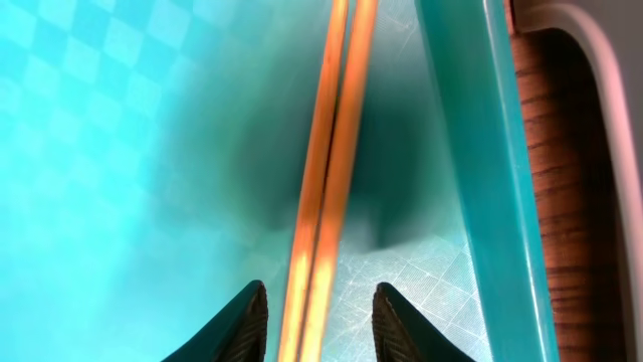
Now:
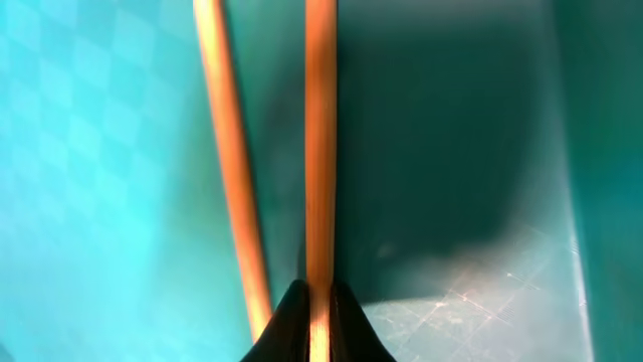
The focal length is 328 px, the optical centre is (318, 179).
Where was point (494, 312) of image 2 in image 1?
[421, 306]
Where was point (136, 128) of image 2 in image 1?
[131, 165]
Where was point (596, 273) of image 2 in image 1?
[484, 270]
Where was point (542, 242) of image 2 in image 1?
[449, 250]
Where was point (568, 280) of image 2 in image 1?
[468, 277]
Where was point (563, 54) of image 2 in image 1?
[451, 123]
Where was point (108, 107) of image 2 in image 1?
[105, 147]
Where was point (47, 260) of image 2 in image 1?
[18, 290]
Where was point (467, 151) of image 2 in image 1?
[395, 185]
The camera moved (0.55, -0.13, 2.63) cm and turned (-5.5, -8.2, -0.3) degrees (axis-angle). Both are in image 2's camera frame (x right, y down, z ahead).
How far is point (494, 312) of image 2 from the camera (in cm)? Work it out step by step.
Same point in image 1: (421, 306)
Lens distortion: small
With the camera's turn undone = (421, 306) rotated by (5.5, 8.2, 0.3) degrees = (470, 278)
Parallax in y = 278 - 312 = -34 px
Pixels from centre = 278 - 179 = 99 px
Depth = (focal length * move down - pixels from centre * move ahead) / parallax = (328 * (-0.13) - 99 * 2.63) / (-34) = (-42.64 - 260.37) / (-34) = -303.01 / (-34) = 8.9 cm
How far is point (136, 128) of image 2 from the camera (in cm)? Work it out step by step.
Same point in image 1: (131, 165)
Lens distortion: small
With the camera's turn undone = (131, 165) rotated by (5.5, 8.2, 0.3) degrees = (188, 134)
Parallax in x = 188 - 136 = 52 px
Pixels from centre = 188 - 318 = -130 px
Depth = (focal length * move right - pixels from centre * move ahead) / parallax = (328 * 0.55 - (-130) * 2.63) / 52 = (180.4 - (-341.9)) / 52 = 522.3 / 52 = 10.0 cm
